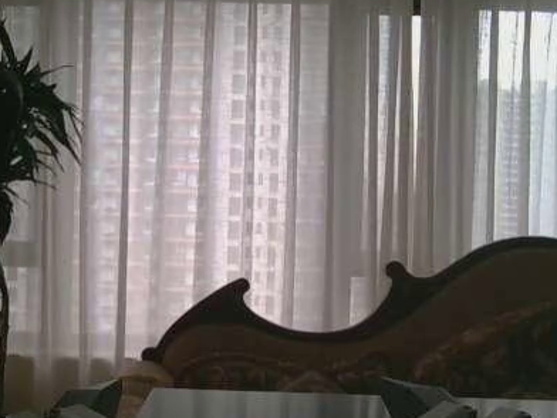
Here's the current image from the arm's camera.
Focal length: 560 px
Operator: dist the spot at pixel (137,313) to the spot at pixel (321,250) (m)? Return JSON.
Robot: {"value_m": 0.89}
Operator: For this image, determine the depth of the spot at pixel (499,225). Answer in m. Return JSON.
Robot: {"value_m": 2.70}
Operator: Judge whether the spot at pixel (502,212) lies more than 6 metres away from the camera. Return JSON.
Robot: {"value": false}
